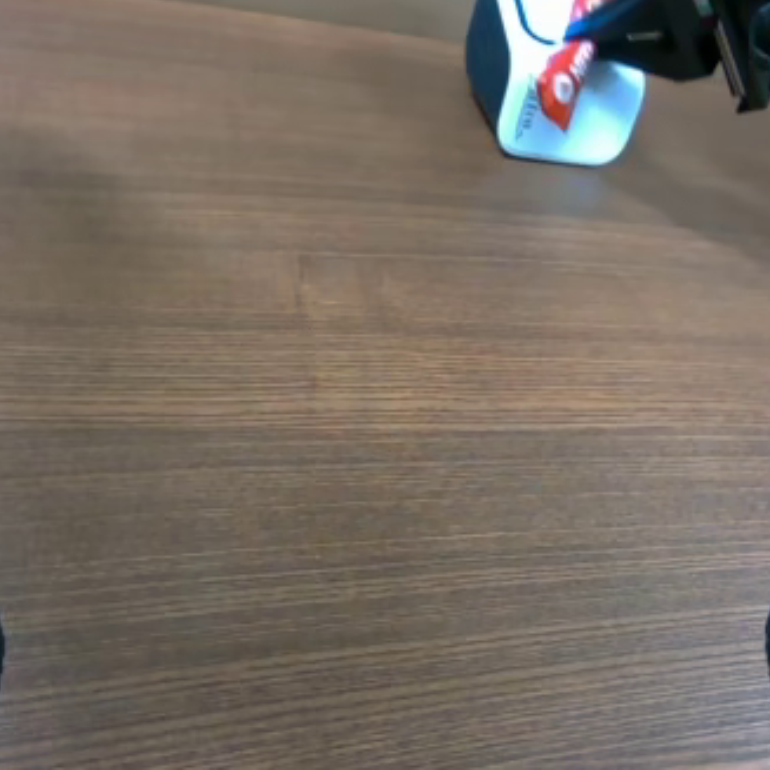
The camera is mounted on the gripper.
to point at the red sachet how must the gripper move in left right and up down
right: 9.6cm; up: 1.6cm
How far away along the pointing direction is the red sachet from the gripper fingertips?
approx. 38.6cm
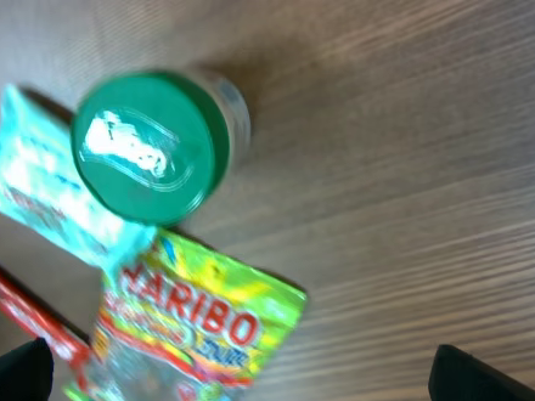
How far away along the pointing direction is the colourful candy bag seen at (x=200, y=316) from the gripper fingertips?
approx. 14.4cm
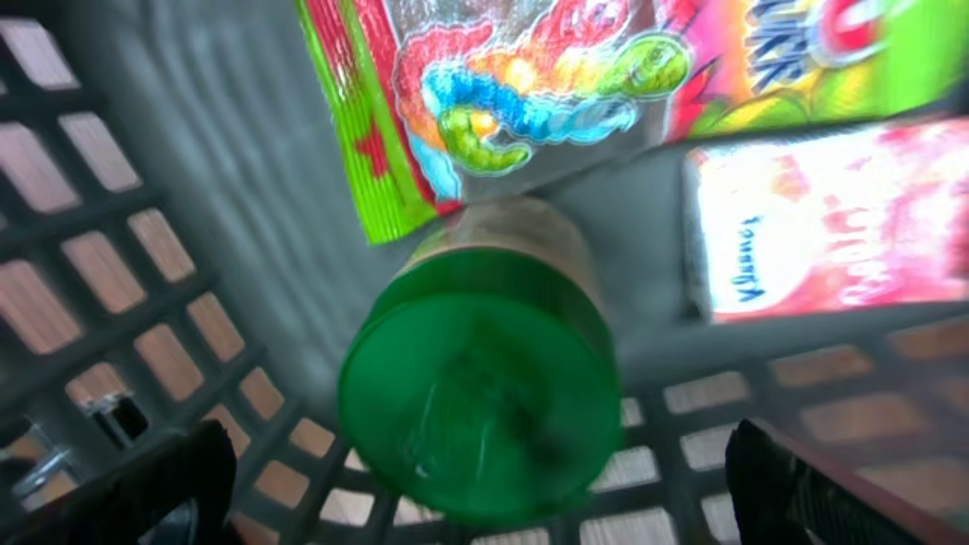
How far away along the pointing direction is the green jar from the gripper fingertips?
approx. 1.4cm
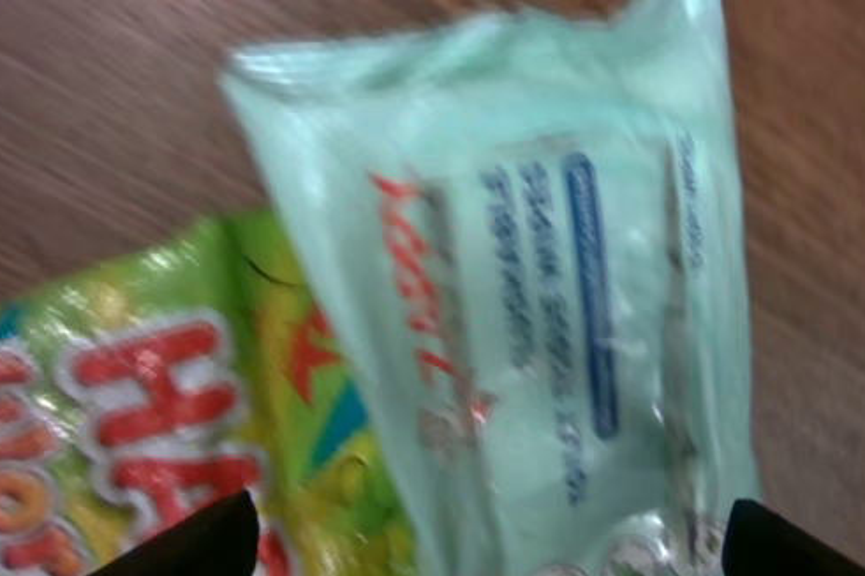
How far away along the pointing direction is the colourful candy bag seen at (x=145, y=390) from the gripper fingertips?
approx. 0.8cm
